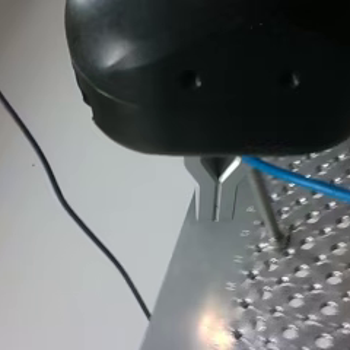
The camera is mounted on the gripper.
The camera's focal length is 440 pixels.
Question: how far the point at (x=27, y=286) from the thin post at (x=268, y=212)
Tell me briefly.
Answer: Close to 100.4 cm.

Question: The point at (x=295, y=206) is how far from the point at (x=257, y=172)? Tell me briefly.
Answer: 9.2 cm

Question: Who's closer to the camera, the point at (x=110, y=270) or the thin post at (x=268, y=212)? Answer in a sentence.
Answer: I'd say the thin post at (x=268, y=212).

